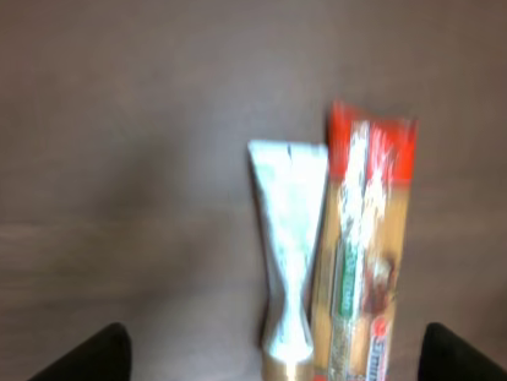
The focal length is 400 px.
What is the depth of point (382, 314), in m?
0.353
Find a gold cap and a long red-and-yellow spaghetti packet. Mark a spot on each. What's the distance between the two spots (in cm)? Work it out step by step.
Gold cap: at (288, 374), depth ≈ 32.9 cm
Long red-and-yellow spaghetti packet: at (366, 265), depth ≈ 34.5 cm
Offset across the image ≈ 11.2 cm
Depth offset = 34.5 - 32.9 = 1.6 cm
Straight-line distance = √(offset across the image² + depth offset²) = √(11.2² + 1.6²) = 11.3 cm
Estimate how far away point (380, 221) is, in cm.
34.4
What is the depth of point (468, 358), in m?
0.073
